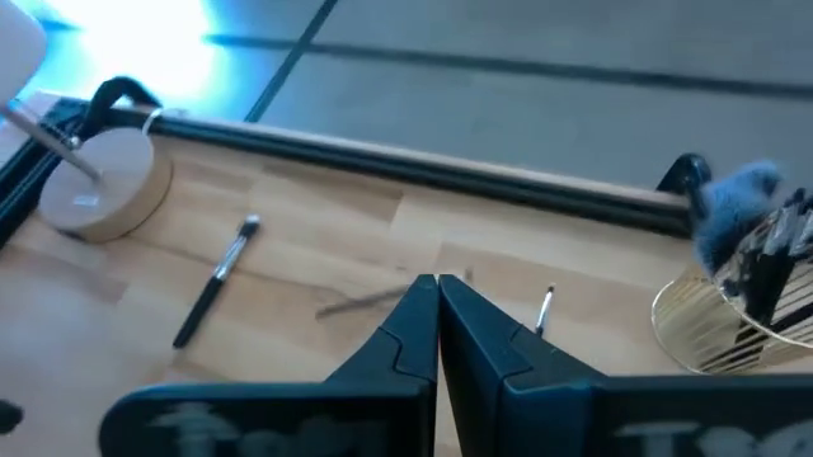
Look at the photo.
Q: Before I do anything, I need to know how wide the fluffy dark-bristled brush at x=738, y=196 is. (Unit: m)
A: Approximately 0.032 metres.
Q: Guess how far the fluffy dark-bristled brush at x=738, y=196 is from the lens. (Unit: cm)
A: Approximately 20.5 centimetres.
